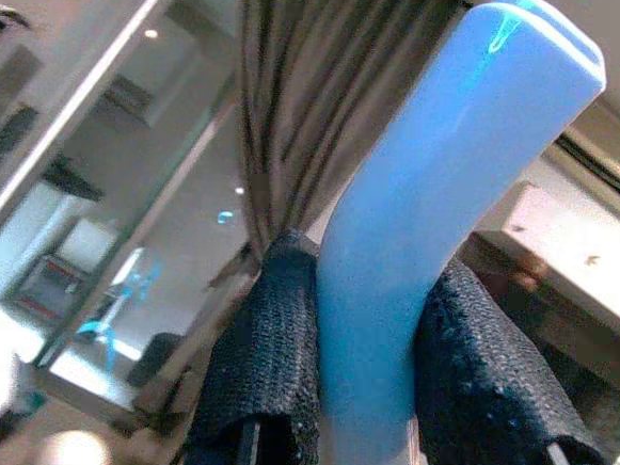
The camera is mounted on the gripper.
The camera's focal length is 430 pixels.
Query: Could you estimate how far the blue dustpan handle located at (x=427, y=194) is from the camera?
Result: 0.068 meters or so.
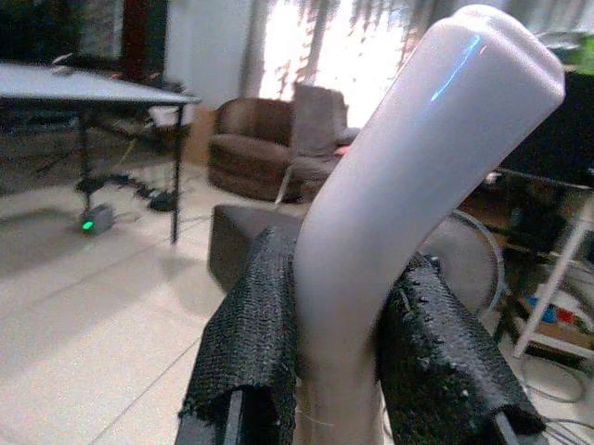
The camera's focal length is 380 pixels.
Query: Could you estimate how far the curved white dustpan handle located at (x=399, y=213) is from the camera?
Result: 0.067 meters or so.
